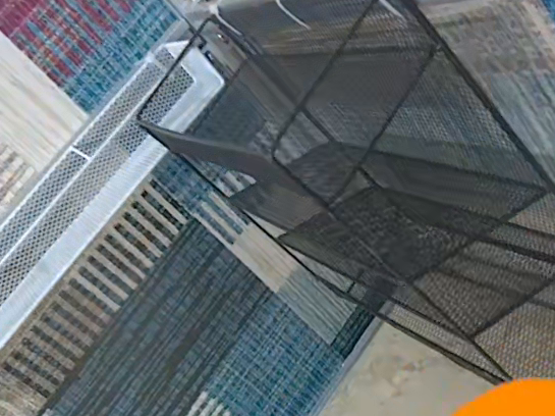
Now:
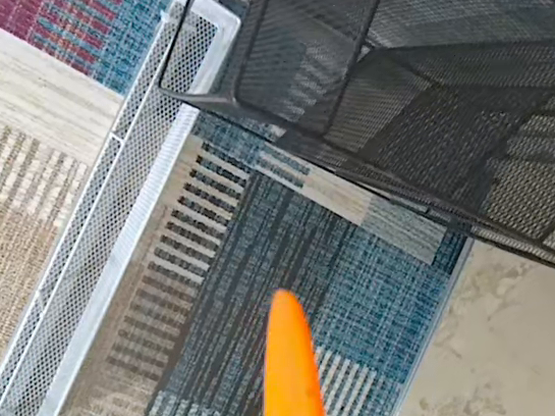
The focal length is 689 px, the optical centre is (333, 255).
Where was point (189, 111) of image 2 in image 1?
[155, 147]
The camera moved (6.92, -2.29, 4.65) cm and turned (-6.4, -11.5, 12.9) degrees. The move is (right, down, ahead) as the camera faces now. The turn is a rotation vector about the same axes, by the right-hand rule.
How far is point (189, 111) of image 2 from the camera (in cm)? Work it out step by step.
Match in image 1: (155, 147)
Lens distortion: small, but non-square pixels can throw off triangulation
Depth by eye ~ 63.8 cm
